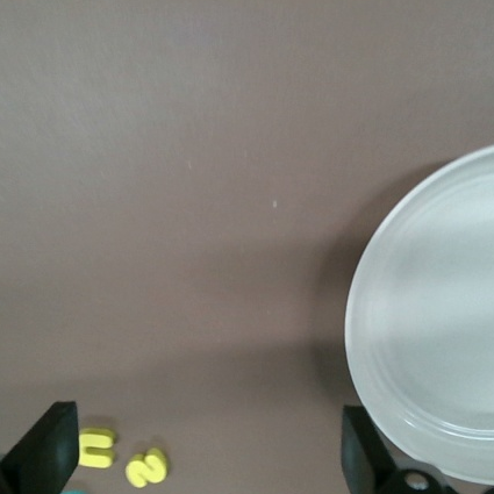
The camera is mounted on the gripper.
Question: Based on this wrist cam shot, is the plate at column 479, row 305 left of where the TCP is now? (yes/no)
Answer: no

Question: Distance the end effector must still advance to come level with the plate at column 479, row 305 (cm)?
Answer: Around 10.3cm forward.

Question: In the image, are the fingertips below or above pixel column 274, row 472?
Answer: In the image, the fingertips are above pixel column 274, row 472.

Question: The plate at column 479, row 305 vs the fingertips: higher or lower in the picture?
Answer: The plate at column 479, row 305 is higher in the picture.

